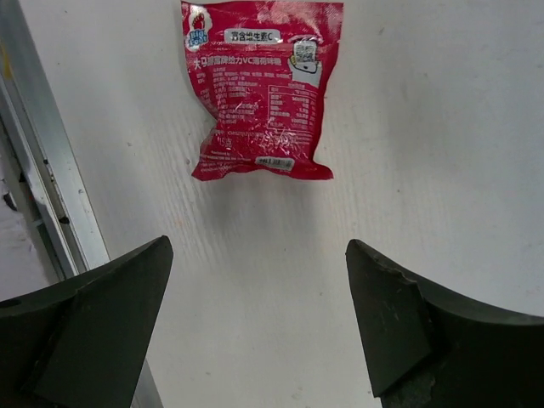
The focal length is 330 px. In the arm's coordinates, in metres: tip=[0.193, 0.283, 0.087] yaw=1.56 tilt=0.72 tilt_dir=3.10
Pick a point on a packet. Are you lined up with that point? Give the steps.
Packet: pixel (263, 89)
Where the gripper would land if it went straight down: (259, 217)
Offset right in the picture ≈ 0.002 m
Offset up in the picture ≈ 0.075 m
Picture right, in the arm's axes = (cos(yaw), sin(yaw)) = (cos(1.56), sin(1.56)) = (0.011, 1.000)
Picture up, in the arm's axes = (-sin(yaw), cos(yaw)) = (-1.000, 0.011)
Move = offset right · picture right + offset up · picture up = 0.002 · (0.011, 1.000) + 0.075 · (-1.000, 0.011) = (-0.075, 0.003) m
New position = tip + move = (0.193, 0.283) + (-0.075, 0.003) = (0.118, 0.286) m
Length of the move = √((-0.075)² + 0.003²) = 0.075 m
Lined up (within 0.02 m)? 0.075 ≥ 0.02, so no
